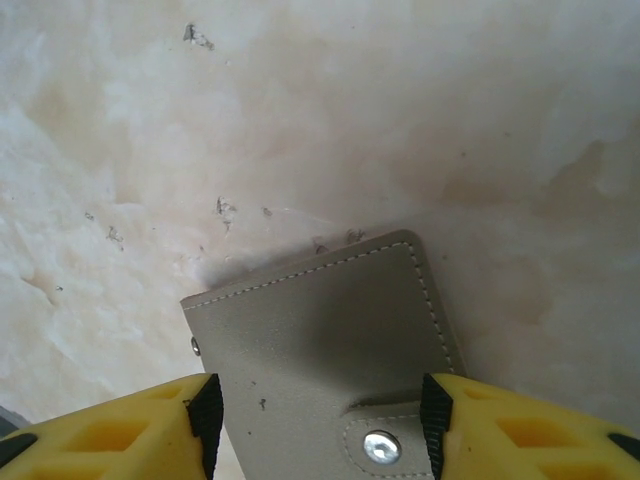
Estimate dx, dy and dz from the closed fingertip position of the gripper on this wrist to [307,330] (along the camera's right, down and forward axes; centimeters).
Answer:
(-0.4, -1.1, 1.6)

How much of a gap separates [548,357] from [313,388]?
0.203ft

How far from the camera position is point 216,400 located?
9.1cm

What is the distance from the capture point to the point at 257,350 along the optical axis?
0.117m

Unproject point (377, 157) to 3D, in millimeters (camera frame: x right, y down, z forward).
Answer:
(15, -23, 106)

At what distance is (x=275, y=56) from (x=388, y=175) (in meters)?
0.048

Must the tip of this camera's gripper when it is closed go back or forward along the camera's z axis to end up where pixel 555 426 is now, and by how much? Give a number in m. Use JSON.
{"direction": "back", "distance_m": 0.027}

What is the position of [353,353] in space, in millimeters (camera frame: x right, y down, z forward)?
(9, 29, 105)

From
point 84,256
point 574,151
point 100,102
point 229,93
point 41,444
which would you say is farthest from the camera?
point 84,256

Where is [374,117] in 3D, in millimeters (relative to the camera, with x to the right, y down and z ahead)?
(14, -34, 104)

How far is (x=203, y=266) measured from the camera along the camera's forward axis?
0.139 metres

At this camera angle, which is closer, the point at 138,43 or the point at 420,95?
the point at 420,95

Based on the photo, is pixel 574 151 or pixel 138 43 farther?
pixel 138 43

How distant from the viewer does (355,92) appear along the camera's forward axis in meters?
0.105

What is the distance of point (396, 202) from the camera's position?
0.106 meters

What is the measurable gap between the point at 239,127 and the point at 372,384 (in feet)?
0.279

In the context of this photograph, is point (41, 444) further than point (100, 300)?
No

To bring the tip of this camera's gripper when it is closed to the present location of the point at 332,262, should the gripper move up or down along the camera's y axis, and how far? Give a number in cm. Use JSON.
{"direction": "up", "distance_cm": 3.0}

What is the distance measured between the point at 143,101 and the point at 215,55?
34 mm

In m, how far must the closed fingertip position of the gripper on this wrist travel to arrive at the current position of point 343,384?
0.016

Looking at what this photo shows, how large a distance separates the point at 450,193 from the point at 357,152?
0.027m

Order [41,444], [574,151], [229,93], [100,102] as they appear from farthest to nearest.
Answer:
1. [100,102]
2. [229,93]
3. [574,151]
4. [41,444]

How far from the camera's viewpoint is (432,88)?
0.319 ft

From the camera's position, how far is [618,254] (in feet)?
0.288

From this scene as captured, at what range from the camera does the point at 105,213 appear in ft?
0.508

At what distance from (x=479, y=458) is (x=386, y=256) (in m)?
0.050

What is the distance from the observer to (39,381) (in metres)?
0.199
